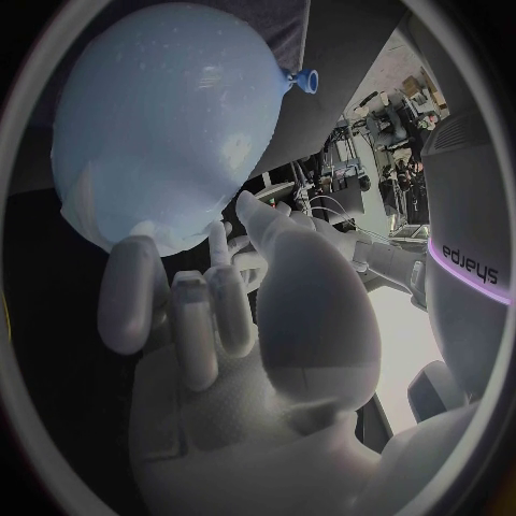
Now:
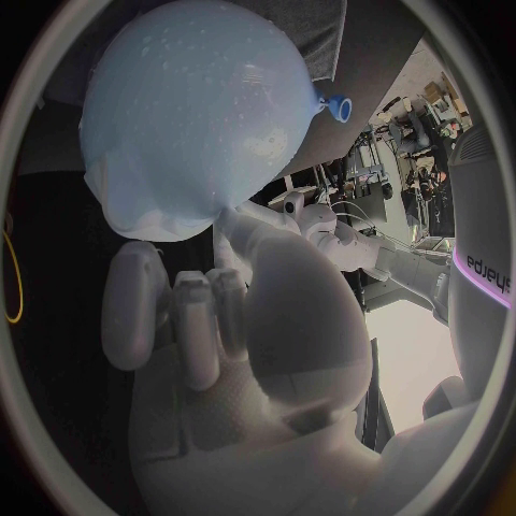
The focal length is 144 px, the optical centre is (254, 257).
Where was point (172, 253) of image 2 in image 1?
hidden
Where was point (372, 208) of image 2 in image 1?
[349, 200]
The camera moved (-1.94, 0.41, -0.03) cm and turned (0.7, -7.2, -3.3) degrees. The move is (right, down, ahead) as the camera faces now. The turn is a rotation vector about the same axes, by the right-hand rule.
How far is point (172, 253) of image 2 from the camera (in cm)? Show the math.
In image 1: hidden, so can't triangulate
Depth by eye ~ 70.0 cm
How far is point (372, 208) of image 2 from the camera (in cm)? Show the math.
In image 1: (349, 200)
Lens distortion: too large to triangulate
Depth by eye ~ 110.3 cm
